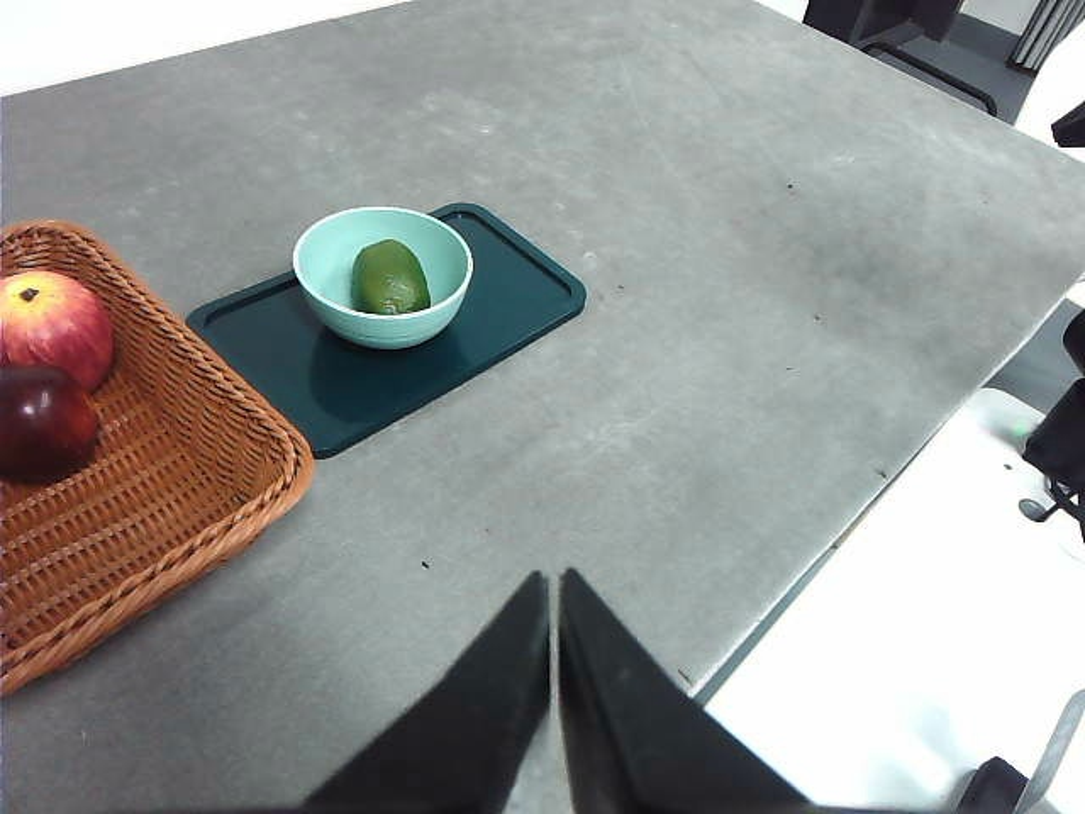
To grasp the bowl at [326, 250], the gripper must open about 0.117 m.
In camera coordinates, the avocado at [390, 280] has a depth of 0.536 m.
Of the bowl at [326, 250] and the brown woven wicker basket at [197, 465], the more remote from the camera is the bowl.
The true width of the avocado at [390, 280] is 0.050 m.
